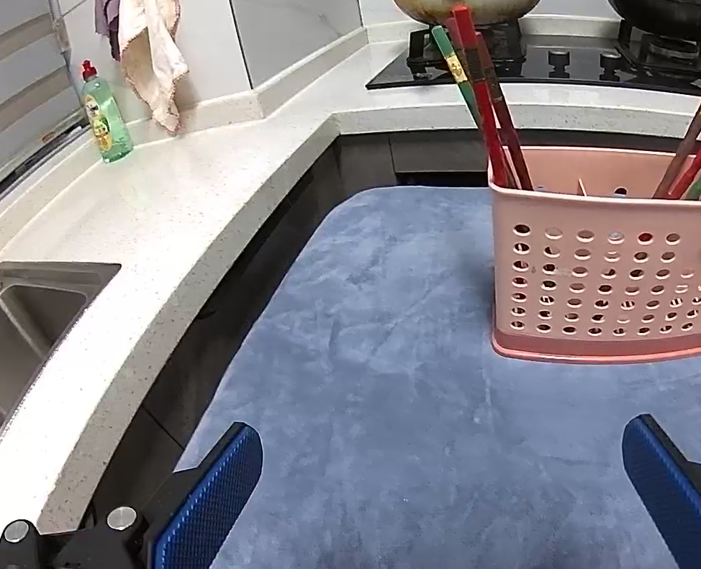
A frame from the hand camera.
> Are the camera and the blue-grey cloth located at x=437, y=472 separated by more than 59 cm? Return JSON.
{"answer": false}
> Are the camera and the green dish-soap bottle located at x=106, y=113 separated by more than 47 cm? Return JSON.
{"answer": true}
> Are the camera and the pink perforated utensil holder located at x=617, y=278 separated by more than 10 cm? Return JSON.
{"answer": true}
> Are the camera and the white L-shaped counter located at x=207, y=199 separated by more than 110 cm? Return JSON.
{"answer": false}
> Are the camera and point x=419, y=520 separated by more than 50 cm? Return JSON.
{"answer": false}
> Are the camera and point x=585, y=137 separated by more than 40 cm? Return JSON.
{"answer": true}
